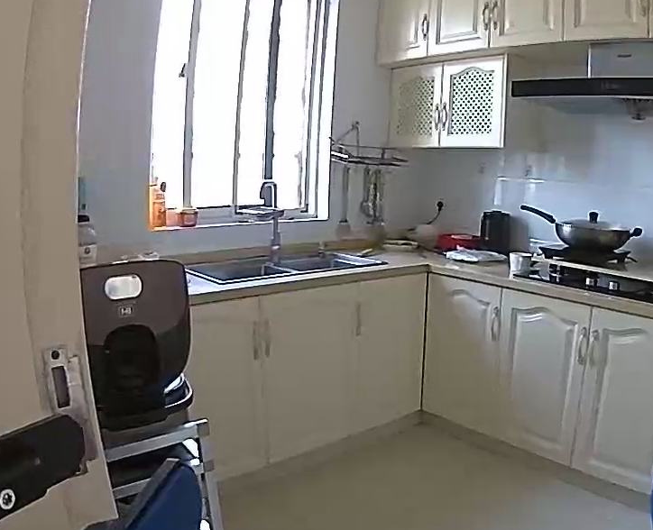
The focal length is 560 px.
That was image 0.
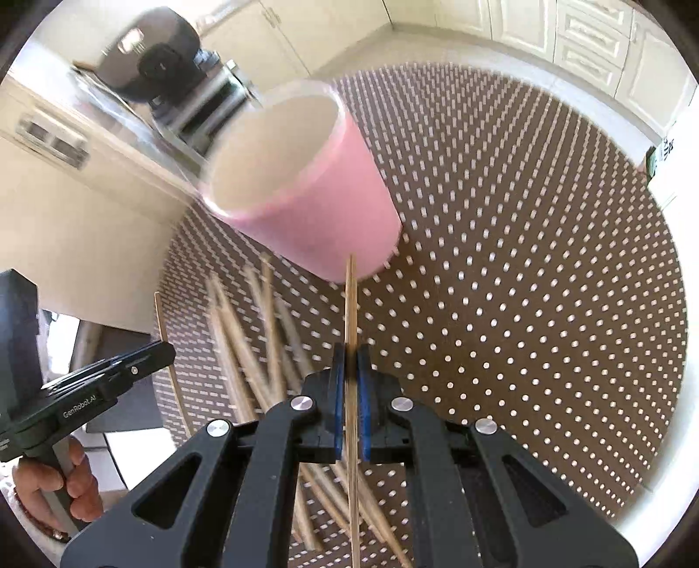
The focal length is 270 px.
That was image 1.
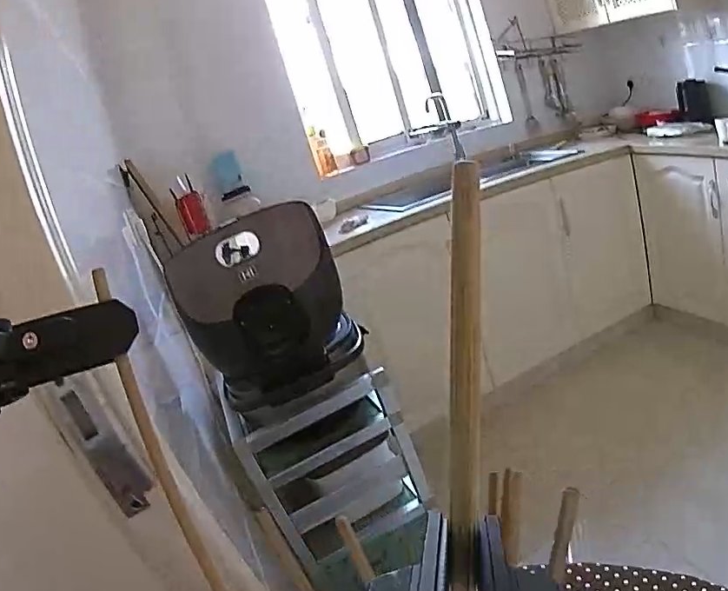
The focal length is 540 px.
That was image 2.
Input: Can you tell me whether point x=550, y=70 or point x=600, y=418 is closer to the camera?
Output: Point x=600, y=418
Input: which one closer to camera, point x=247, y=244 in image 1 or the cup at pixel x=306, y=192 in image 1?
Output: The cup at pixel x=306, y=192 in image 1
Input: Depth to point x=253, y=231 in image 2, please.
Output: 82 centimetres
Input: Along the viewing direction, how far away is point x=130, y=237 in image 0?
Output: 210 centimetres
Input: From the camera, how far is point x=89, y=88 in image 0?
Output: 191 centimetres
